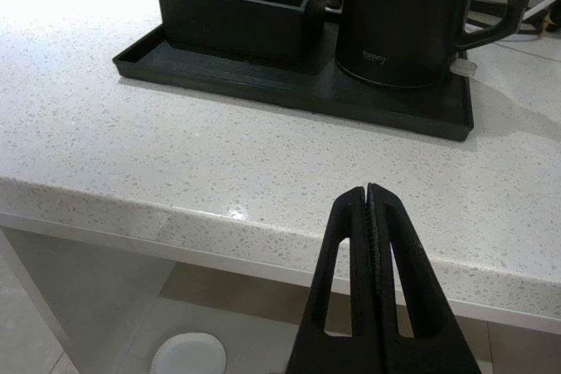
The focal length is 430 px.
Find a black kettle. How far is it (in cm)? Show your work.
Position in the image: (405, 35)
Opposite edges: (338, 32), (514, 32)
Span in pixels = 514 - 338 = 176 px
Real span ≈ 17.9 cm
Depth = focal length · real span / span in pixels = 430 · 17.9 / 176 = 43.7 cm
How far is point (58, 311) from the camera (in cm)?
45.1
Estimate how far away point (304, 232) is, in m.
0.290
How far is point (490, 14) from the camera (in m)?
0.690
